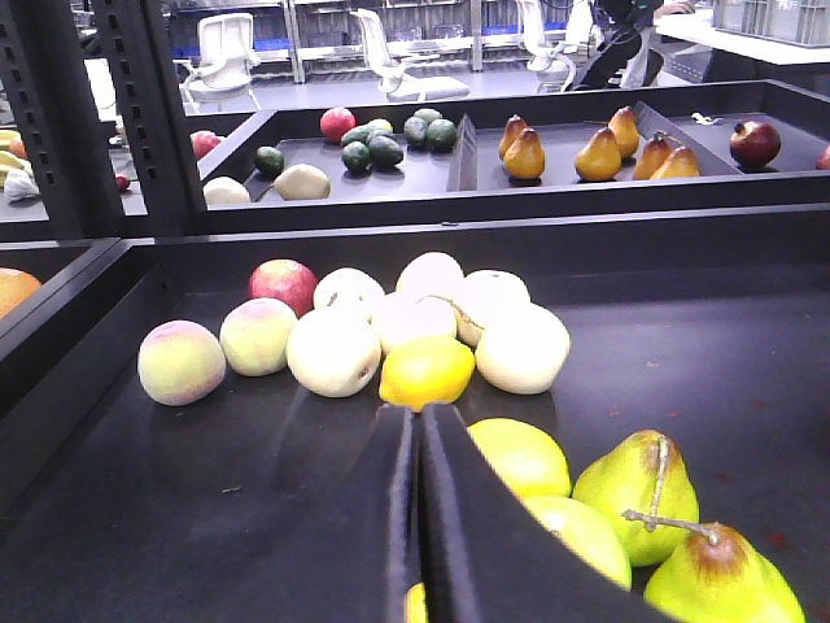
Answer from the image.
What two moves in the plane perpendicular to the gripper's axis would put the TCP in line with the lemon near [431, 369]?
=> 2.2 centimetres to the right, 18.6 centimetres down
